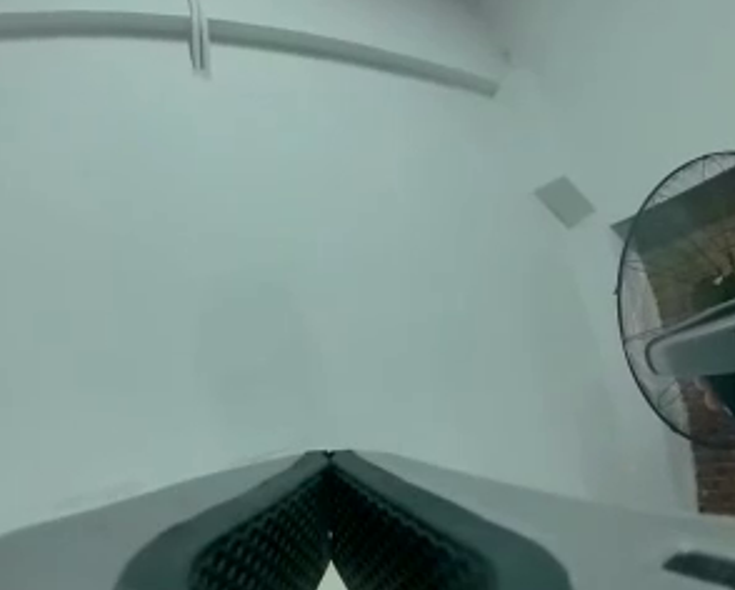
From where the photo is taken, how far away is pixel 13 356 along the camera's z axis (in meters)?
0.492

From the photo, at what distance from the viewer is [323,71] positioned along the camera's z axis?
1.024 metres

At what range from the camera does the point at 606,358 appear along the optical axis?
1375 mm

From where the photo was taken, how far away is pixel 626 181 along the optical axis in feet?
4.140

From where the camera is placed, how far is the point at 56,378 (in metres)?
0.527

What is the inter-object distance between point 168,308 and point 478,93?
1.435m

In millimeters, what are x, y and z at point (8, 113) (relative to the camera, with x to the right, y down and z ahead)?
(-768, -388, 544)

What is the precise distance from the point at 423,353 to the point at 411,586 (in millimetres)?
884

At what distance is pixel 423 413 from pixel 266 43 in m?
1.109

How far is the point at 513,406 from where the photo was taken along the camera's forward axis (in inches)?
41.93

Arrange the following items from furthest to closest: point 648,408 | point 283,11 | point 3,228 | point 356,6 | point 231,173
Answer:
point 648,408
point 356,6
point 283,11
point 231,173
point 3,228

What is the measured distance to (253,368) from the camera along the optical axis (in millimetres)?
722

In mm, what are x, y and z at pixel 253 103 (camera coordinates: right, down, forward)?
(-287, -497, 871)

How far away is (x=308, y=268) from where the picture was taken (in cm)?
83.8

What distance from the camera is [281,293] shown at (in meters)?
0.790

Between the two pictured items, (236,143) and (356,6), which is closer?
(236,143)

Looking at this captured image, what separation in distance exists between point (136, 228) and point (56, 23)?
62.1cm

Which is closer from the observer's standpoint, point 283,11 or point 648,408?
point 283,11

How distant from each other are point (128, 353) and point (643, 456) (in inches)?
66.34

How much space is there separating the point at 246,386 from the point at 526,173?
51.77 inches

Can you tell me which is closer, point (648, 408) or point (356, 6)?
point (356, 6)

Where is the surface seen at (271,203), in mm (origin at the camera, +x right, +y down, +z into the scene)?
(-220, -211, 829)

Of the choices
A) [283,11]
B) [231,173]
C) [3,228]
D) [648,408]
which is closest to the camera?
[3,228]
